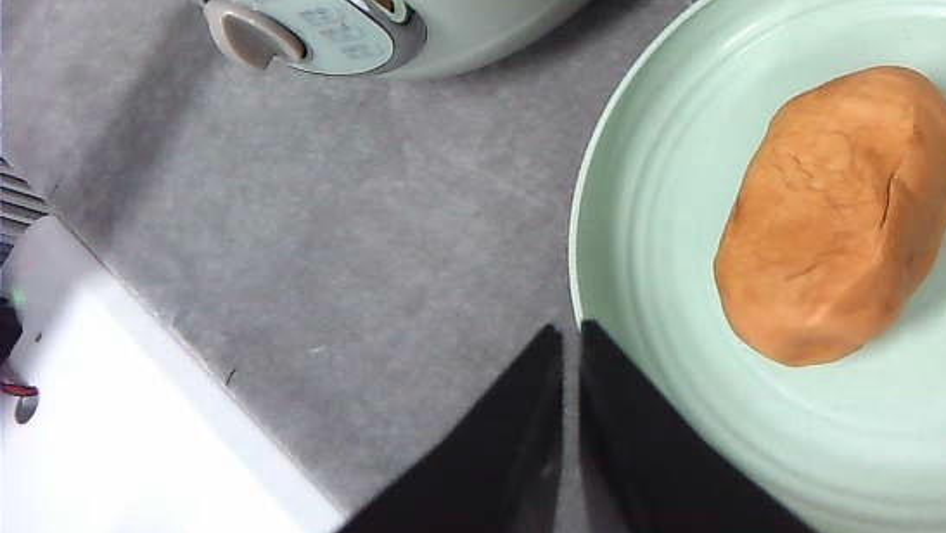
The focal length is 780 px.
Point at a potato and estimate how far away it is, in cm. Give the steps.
Position in the image: (851, 191)
Edges: (782, 360), (900, 68)
Apparent size = √((900 − 782)² + (360 − 68)²) = 315 px
Physical size ≈ 8.8 cm
Depth = focal length × physical size / apparent size = 780 × 8.8 / 315 = 21.8 cm
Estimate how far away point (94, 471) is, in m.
0.382
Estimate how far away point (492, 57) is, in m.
0.324
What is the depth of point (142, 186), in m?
0.447
